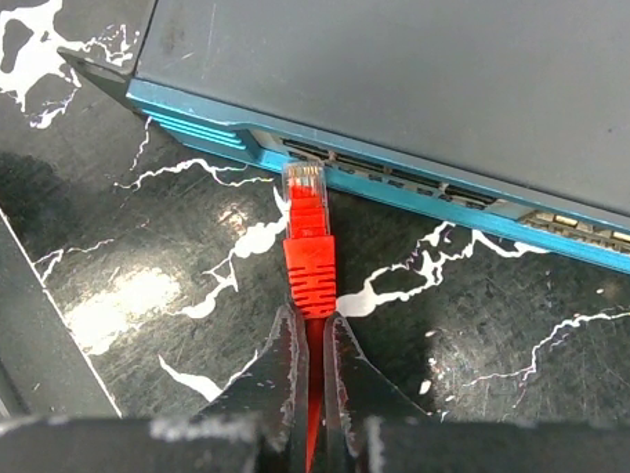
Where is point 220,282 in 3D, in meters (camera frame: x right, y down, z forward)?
(-0.028, 0.014, 0.161)

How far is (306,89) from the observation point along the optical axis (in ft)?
0.394

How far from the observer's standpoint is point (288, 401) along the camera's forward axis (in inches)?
3.35

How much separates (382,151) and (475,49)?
30 millimetres

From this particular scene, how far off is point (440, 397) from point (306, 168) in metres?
0.075

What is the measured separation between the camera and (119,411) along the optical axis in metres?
0.160

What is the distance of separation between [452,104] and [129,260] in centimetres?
10.4

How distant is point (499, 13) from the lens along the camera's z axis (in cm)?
11.8

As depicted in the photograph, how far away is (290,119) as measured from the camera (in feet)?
0.394

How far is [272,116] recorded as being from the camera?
121mm

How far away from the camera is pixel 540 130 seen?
0.114m

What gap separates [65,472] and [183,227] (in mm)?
135

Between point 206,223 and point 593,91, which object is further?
point 206,223

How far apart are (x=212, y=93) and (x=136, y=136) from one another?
0.185 feet

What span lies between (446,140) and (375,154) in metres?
0.016

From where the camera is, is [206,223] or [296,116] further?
[206,223]

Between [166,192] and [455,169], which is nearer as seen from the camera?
[455,169]

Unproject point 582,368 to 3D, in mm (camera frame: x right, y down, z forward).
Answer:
(76, 37, 149)

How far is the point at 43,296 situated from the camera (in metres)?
0.168

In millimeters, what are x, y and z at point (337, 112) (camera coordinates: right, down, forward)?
(5, -27, 119)

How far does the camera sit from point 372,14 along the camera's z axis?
4.73 inches
